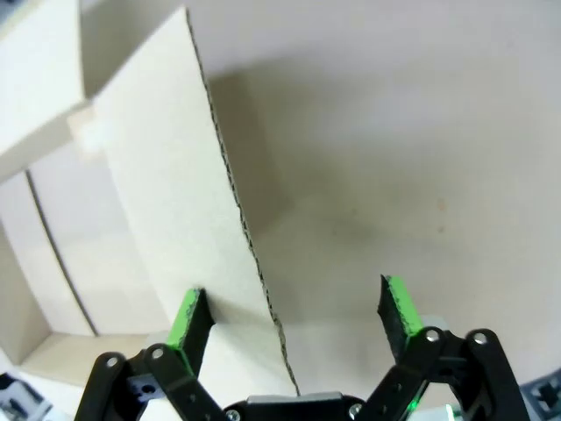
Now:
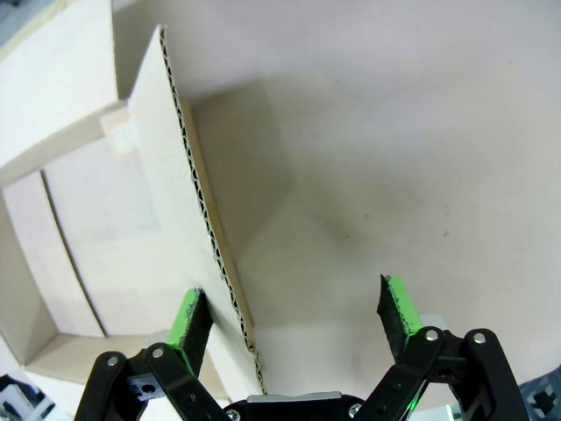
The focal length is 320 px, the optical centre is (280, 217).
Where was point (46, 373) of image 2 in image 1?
[40, 372]
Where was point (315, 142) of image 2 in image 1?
[300, 134]
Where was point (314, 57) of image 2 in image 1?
[297, 42]
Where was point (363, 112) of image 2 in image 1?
[352, 100]
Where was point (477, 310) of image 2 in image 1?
[477, 310]
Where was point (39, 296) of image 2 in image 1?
[31, 295]
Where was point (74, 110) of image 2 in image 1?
[42, 110]
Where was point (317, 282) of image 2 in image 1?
[307, 282]
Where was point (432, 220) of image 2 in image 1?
[429, 216]
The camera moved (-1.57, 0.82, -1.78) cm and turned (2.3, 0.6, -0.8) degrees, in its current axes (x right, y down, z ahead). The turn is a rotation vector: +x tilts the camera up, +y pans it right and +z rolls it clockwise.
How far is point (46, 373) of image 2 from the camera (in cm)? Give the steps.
Match in image 1: (40, 372)
Lens distortion: too large to triangulate
Depth by eye ≈ 31.1 cm
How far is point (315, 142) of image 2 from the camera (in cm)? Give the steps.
Match in image 1: (300, 134)
Lens distortion: small
Corrected for the turn = (300, 134) rotated by (-2.3, -0.6, 0.8) degrees = (298, 148)
Shift in x = 298 - 315 = -17 px
Pixels from centre = 298 - 280 = 18 px
Depth = (focal length · move right - pixels from centre · move ahead) / shift = (320 · (-1.57) - 18 · (-1.78)) / (-17) = (-502.4 - (-32.04)) / (-17) = -470.36 / (-17) = 27.7 cm
